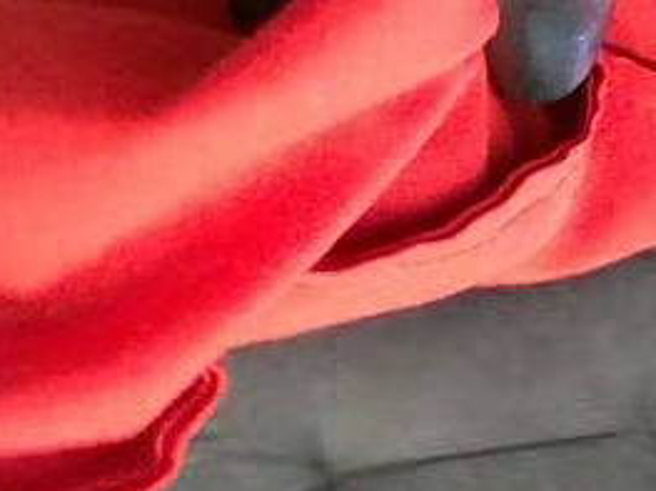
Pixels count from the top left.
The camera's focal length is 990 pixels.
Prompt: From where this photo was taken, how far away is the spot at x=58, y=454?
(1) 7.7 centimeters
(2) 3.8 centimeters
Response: 1

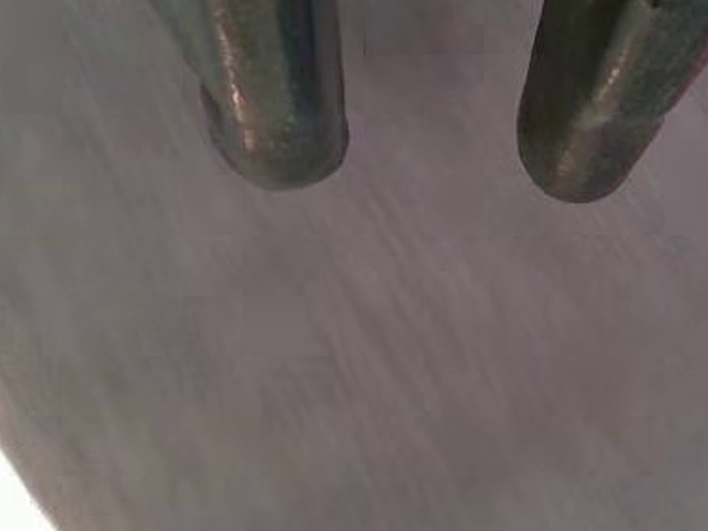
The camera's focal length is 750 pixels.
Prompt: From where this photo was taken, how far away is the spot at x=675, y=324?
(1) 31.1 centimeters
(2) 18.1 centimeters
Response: 2

